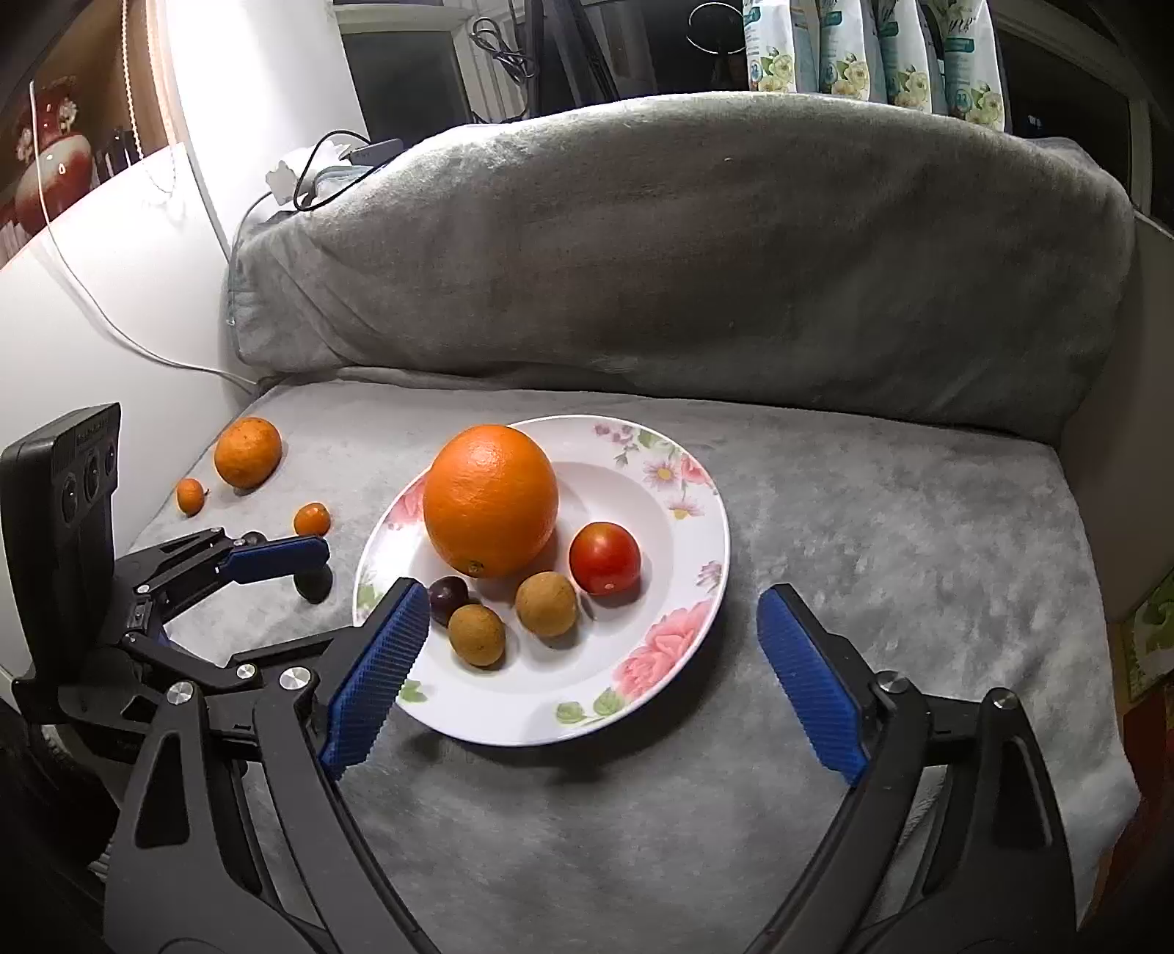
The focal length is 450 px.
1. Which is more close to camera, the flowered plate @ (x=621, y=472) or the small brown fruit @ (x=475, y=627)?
The small brown fruit is nearer.
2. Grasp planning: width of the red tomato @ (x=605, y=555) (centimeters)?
Roughly 3.0 centimeters.
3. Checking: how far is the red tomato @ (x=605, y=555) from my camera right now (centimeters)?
18.7 centimeters from the camera.
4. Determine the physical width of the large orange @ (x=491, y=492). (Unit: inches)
It measures about 2.4 inches.
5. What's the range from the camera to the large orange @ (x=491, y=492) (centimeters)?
Roughly 18.6 centimeters.
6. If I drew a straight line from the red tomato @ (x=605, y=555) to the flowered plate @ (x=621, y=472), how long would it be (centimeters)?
They're about 6.0 centimeters apart.
